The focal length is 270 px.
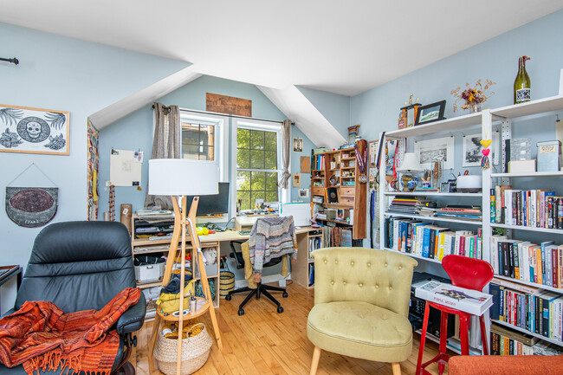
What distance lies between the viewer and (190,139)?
146 inches

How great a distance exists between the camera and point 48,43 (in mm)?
2273

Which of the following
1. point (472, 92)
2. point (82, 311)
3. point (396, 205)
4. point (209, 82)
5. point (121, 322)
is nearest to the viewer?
point (121, 322)

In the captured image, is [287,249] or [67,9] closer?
[67,9]

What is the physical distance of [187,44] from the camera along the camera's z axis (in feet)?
8.08

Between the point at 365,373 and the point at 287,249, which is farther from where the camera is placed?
the point at 287,249

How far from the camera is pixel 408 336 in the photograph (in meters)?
1.72

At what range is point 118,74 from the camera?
250 cm

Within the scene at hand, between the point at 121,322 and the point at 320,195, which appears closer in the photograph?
the point at 121,322

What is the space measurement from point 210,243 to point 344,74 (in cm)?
244

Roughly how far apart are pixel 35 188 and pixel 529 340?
151 inches

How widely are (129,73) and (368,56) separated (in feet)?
7.53

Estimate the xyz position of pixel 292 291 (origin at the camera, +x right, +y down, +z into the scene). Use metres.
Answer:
(0.14, 1.36, 3.58)

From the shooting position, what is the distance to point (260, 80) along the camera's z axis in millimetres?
3338

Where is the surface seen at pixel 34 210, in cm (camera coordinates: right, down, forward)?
(-200, 18, 222)

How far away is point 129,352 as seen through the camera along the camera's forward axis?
169 cm

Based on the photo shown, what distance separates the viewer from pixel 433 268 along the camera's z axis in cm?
281

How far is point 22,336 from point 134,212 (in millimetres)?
1765

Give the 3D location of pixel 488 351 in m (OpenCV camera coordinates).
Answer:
(1.51, 1.19, 2.00)

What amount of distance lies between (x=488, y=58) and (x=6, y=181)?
416 centimetres

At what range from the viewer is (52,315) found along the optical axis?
175cm

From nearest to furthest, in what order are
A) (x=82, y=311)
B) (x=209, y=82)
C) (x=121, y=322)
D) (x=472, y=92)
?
(x=121, y=322)
(x=82, y=311)
(x=472, y=92)
(x=209, y=82)

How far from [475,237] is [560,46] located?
5.08 feet
